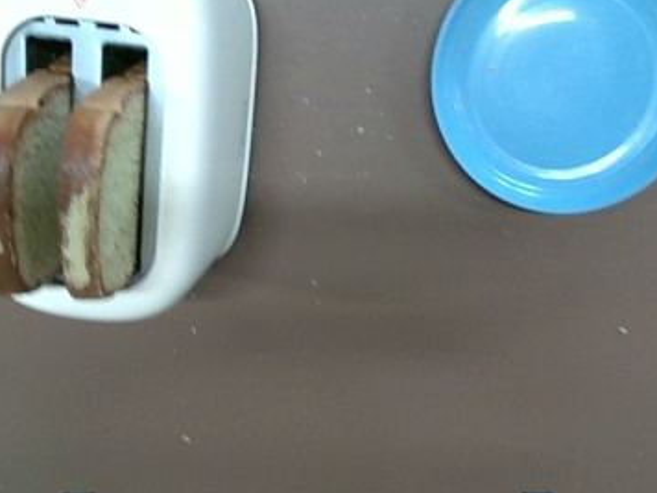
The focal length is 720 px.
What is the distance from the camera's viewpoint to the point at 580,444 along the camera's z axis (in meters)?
0.61

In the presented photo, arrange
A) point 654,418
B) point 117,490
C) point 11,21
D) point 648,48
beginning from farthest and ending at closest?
point 117,490
point 654,418
point 648,48
point 11,21

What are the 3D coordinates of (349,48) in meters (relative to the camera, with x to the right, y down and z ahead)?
(0.016, -0.148, 0.535)

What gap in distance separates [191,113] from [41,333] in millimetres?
308

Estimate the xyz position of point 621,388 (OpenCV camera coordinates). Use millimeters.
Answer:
(247, 120, 594)

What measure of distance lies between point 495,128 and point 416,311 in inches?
6.31

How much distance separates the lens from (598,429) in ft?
1.99

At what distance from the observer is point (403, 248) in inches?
22.55

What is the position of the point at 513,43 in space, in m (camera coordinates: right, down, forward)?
(0.137, -0.150, 0.519)

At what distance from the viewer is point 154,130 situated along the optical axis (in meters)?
0.40

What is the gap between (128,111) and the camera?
36.6 centimetres

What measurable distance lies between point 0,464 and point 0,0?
0.43m

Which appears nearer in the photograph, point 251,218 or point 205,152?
point 205,152

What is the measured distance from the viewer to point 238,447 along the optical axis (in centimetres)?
62.8

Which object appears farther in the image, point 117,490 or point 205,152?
point 117,490

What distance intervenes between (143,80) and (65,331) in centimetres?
29.3

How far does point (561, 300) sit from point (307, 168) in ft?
0.76

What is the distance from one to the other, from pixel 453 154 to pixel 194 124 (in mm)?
209

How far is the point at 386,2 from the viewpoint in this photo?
524 millimetres

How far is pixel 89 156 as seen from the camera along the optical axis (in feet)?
1.07

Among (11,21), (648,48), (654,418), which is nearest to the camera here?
(11,21)

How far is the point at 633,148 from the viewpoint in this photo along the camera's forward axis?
52.9cm

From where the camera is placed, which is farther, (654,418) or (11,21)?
(654,418)
